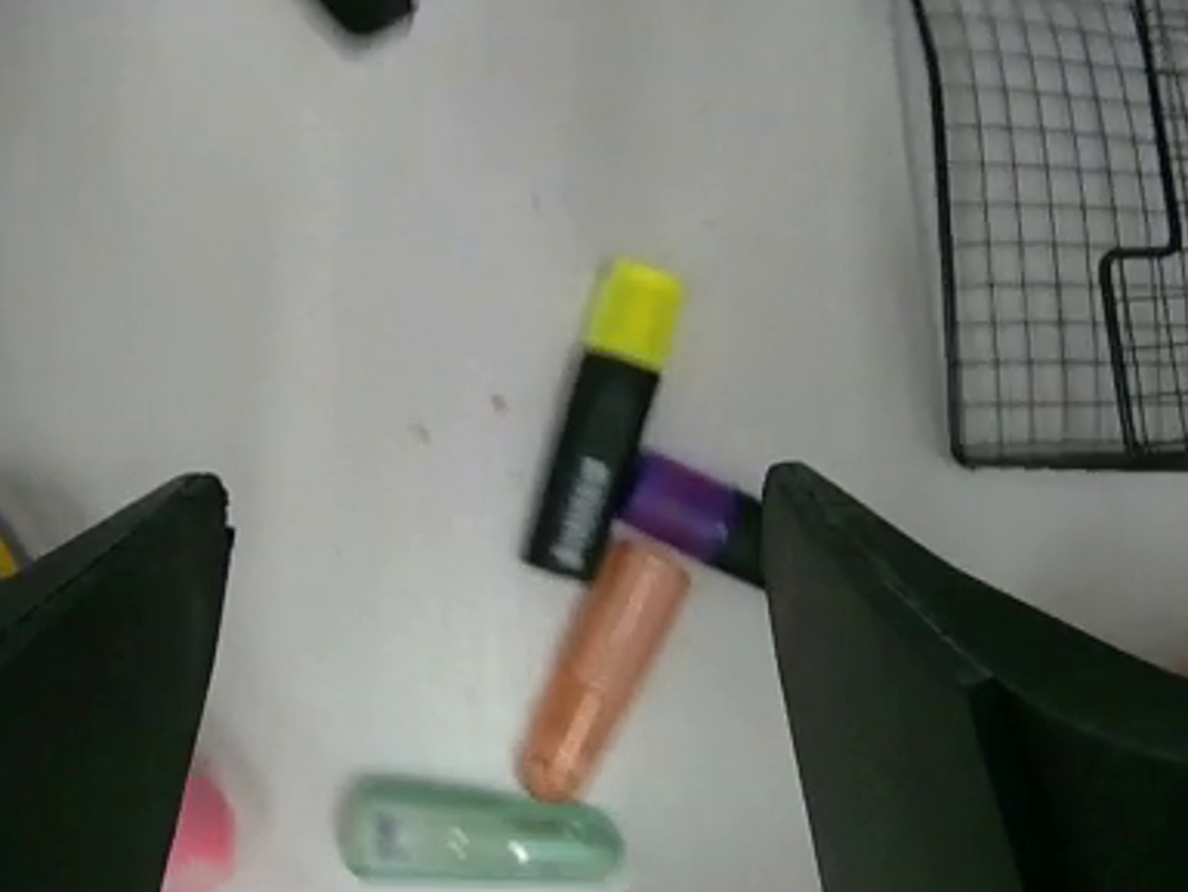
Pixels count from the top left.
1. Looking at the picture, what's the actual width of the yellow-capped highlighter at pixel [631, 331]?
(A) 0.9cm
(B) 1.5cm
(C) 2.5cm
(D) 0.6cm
(C) 2.5cm
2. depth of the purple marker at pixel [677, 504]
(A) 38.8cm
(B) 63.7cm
(A) 38.8cm
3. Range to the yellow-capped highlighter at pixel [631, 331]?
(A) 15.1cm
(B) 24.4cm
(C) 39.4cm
(C) 39.4cm
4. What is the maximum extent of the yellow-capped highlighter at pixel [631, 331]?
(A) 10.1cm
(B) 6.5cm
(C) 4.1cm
(A) 10.1cm
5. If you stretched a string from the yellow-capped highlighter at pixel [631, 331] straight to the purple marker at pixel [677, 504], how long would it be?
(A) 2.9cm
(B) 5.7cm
(B) 5.7cm
